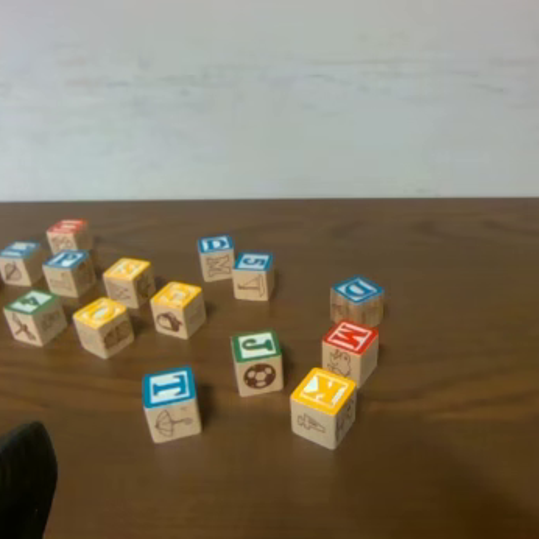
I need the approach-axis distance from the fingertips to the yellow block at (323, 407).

16.0 cm

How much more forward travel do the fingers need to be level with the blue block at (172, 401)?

16.6 cm

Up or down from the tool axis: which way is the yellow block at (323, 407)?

down

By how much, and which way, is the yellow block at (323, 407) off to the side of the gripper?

1.3 cm right

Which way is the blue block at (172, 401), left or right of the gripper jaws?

left

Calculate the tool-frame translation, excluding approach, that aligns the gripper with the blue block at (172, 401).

7.5 cm left, 11.7 cm down

